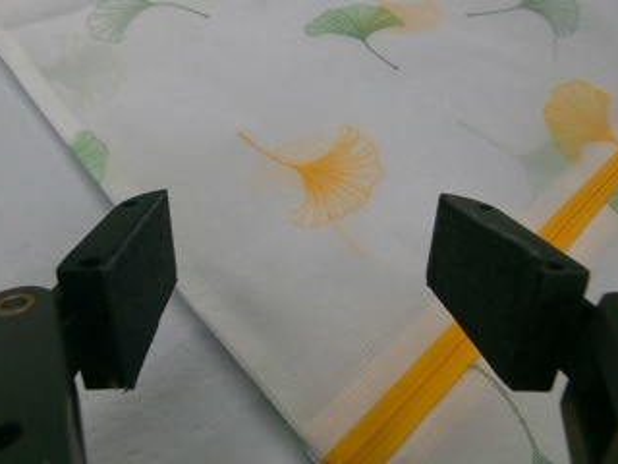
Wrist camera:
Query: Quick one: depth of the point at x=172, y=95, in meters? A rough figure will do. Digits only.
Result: 0.19
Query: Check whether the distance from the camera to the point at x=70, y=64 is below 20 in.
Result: yes
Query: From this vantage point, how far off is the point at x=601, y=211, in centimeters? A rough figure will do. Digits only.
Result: 19
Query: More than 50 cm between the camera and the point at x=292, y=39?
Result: no
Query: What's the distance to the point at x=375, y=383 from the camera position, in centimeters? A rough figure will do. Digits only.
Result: 14
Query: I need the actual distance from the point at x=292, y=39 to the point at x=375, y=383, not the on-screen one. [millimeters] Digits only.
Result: 173
